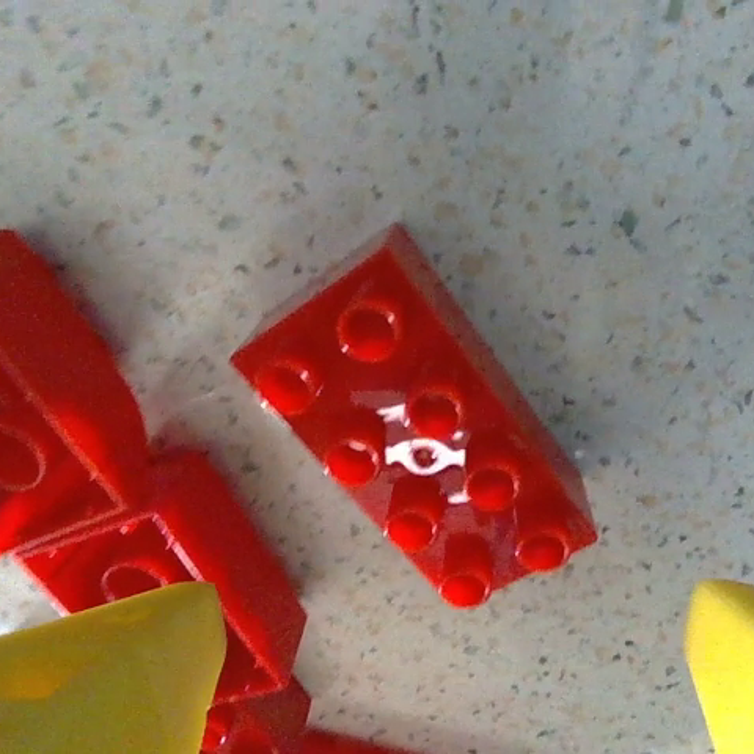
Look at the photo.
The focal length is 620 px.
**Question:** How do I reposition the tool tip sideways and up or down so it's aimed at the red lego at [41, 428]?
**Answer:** 2.6 inches left / 0.8 inches up

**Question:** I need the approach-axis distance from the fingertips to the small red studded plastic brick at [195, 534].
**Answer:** 0.7 inches

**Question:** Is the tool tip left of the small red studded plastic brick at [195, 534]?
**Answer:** no

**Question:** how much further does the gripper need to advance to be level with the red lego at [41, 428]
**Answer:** 0.7 inches

